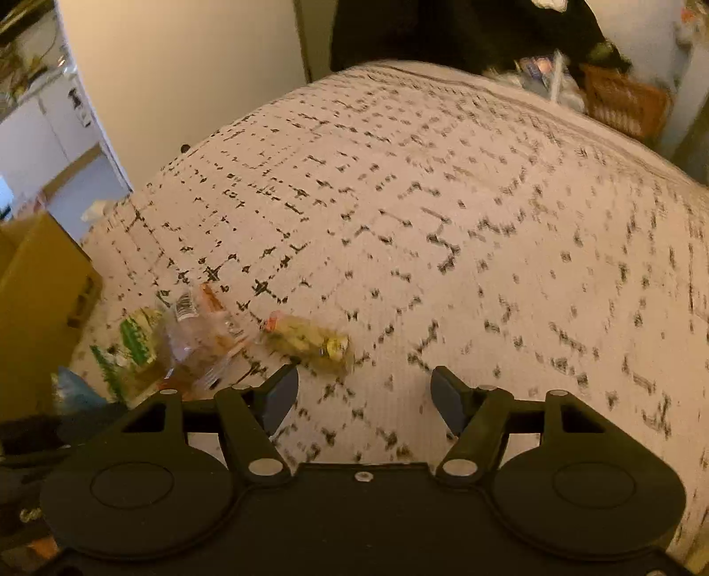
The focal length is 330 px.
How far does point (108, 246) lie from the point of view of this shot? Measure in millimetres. 262
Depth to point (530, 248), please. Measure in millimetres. 196
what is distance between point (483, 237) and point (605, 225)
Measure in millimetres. 107
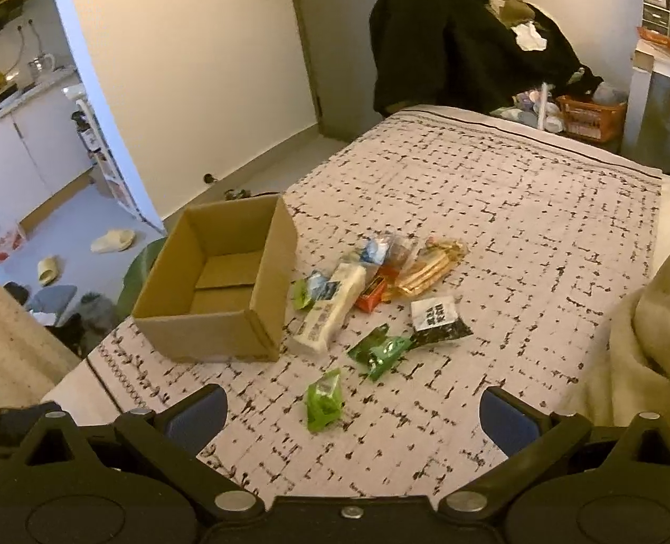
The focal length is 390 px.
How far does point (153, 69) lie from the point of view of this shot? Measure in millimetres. 1160
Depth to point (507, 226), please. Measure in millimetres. 506
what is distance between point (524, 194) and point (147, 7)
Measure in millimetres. 1322
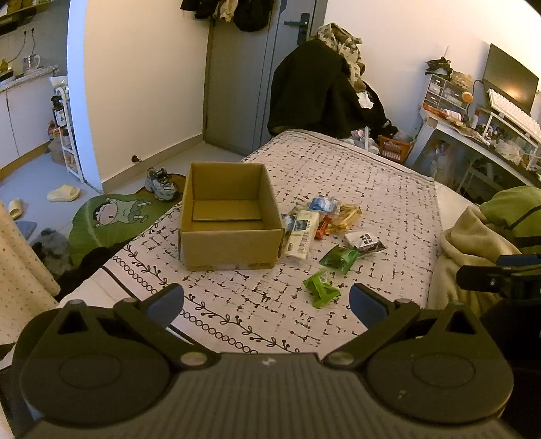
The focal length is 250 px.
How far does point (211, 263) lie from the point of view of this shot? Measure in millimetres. 380
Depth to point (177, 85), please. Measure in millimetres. 1339
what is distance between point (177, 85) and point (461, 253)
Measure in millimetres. 1637
